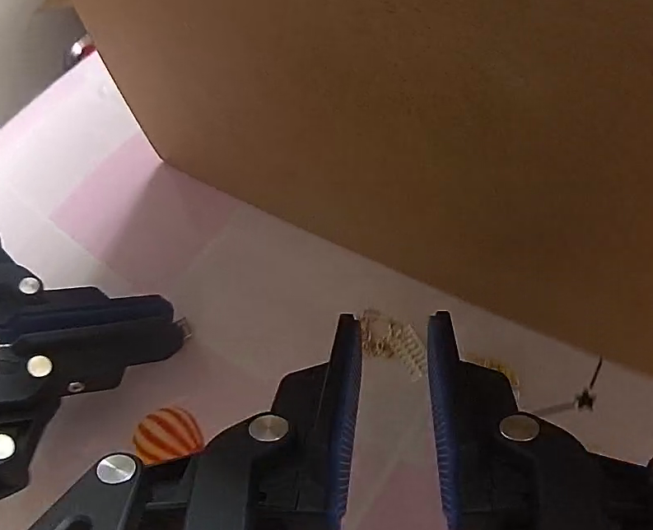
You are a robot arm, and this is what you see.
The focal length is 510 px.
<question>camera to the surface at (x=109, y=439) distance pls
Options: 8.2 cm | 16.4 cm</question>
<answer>16.4 cm</answer>
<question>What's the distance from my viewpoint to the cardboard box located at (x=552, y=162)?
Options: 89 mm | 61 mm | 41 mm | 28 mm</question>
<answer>89 mm</answer>
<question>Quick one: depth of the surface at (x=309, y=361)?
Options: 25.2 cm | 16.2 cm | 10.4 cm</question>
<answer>16.2 cm</answer>
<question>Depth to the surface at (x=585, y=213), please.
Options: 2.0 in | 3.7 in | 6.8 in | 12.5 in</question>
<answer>3.7 in</answer>
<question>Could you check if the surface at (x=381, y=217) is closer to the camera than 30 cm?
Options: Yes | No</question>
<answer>Yes</answer>
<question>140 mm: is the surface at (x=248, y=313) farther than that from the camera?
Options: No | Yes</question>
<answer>Yes</answer>
